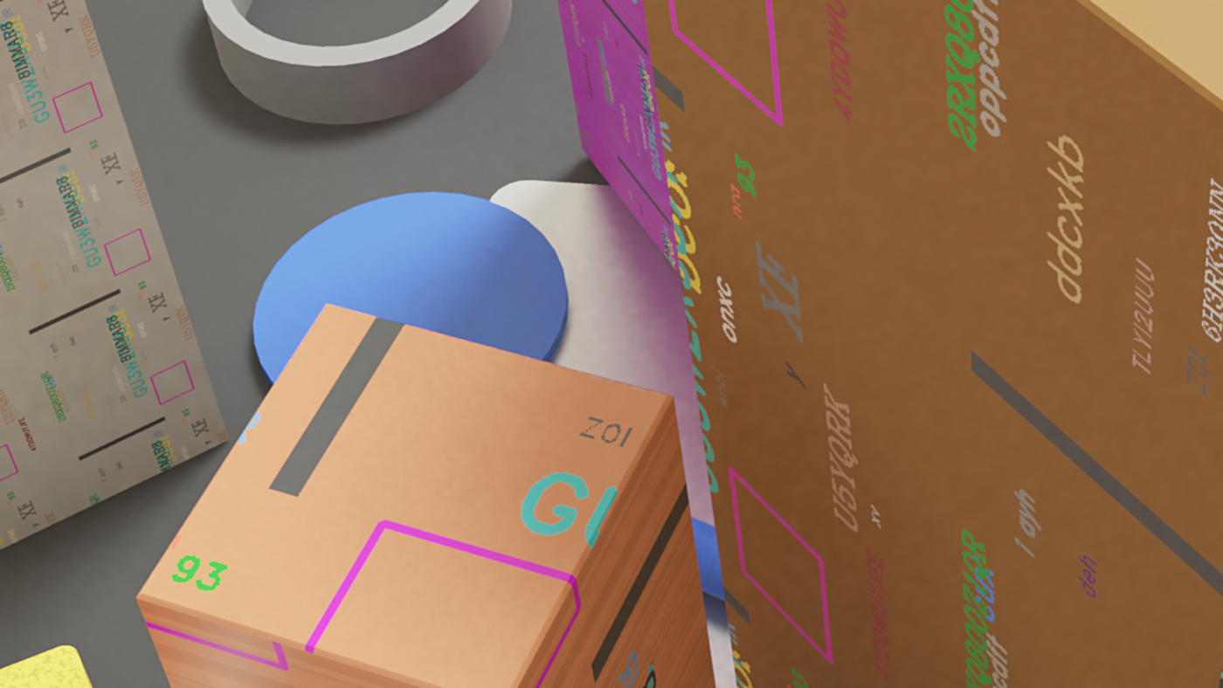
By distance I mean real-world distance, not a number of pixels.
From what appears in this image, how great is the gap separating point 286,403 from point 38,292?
0.20 metres

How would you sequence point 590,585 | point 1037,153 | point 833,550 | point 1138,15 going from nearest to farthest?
point 1138,15
point 1037,153
point 590,585
point 833,550

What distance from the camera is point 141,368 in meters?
0.76

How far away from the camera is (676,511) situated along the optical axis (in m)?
0.55

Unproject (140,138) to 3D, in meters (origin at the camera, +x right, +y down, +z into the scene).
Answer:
(-0.141, -0.062, 0.873)

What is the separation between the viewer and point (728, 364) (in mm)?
586

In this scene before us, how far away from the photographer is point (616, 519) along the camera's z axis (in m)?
0.52

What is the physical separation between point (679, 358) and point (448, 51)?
0.13 metres

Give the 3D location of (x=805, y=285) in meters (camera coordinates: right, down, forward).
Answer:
(0.035, -0.011, 0.532)

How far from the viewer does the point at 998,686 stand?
1.812 ft

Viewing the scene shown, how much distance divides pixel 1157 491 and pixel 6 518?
39.7 centimetres

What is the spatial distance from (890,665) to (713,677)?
3.6 cm

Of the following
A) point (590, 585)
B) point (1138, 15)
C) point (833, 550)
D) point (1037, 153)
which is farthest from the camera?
point (833, 550)

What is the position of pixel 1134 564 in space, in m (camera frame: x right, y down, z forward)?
(0.085, 0.036, 0.475)

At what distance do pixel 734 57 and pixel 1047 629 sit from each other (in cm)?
11.6

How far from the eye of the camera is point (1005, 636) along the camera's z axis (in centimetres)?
53.6

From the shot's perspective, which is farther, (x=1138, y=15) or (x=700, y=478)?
(x=700, y=478)

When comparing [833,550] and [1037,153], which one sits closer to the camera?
[1037,153]

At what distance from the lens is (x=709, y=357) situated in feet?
1.95

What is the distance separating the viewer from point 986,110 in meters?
0.44

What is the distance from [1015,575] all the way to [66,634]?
319 mm

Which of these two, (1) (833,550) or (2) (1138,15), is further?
(1) (833,550)

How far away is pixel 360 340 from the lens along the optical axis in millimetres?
547
